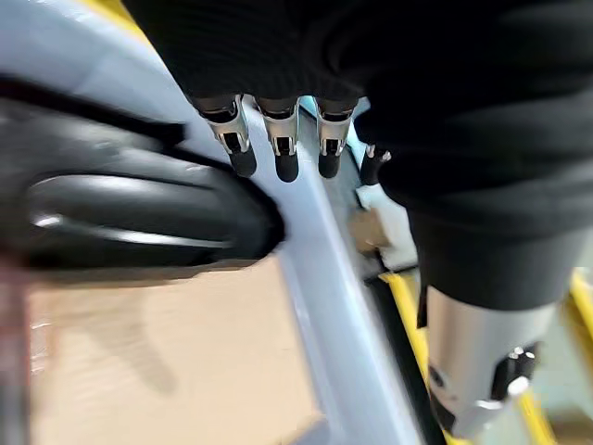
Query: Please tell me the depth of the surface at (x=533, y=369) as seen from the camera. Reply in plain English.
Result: Approximately 2.7 inches.
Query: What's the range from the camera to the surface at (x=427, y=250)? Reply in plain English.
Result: Depth: 2.6 inches.
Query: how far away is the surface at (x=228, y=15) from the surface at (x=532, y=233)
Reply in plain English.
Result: approx 2.9 inches
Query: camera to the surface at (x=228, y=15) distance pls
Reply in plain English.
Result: Approximately 2.4 inches.
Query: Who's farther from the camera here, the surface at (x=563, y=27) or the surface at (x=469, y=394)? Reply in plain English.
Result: The surface at (x=469, y=394) sits farther back.
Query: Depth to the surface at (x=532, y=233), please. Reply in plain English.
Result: That's 2.1 inches.
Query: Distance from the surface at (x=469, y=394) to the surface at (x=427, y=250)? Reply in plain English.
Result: 1.6 inches or so.
